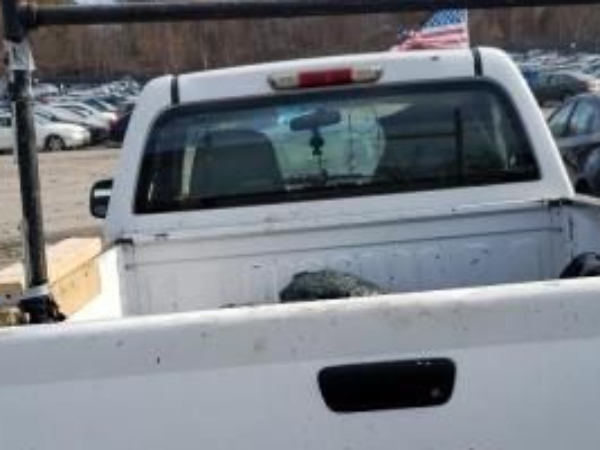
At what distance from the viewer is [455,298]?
2553 mm

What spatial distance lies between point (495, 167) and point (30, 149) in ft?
8.15

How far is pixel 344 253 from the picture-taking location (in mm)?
4832

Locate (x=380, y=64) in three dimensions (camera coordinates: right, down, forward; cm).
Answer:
(33, -65, 503)

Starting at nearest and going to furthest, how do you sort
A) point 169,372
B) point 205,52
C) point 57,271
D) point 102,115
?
point 169,372 → point 57,271 → point 205,52 → point 102,115

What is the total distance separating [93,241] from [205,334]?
95.5 inches

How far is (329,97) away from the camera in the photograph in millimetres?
5086

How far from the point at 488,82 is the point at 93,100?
61.4 m

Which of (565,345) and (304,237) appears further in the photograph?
(304,237)

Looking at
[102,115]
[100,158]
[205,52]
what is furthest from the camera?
[102,115]

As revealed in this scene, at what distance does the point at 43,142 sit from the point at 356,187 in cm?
4015

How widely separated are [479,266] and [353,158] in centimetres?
75

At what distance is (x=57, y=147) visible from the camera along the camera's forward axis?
43881 millimetres

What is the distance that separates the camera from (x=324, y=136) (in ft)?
17.1

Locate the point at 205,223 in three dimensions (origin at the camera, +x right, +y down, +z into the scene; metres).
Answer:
(-0.40, 0.00, 5.07)

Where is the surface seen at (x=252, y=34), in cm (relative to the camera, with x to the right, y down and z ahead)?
(-94, -376, 2452)

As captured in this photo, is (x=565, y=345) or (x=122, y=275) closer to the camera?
(x=565, y=345)

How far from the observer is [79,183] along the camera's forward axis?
2792cm

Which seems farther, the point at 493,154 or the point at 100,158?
the point at 100,158

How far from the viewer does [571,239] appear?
4759 mm

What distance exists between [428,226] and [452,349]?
7.68 feet

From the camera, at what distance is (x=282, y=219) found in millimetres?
5036

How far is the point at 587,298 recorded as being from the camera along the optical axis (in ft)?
8.33
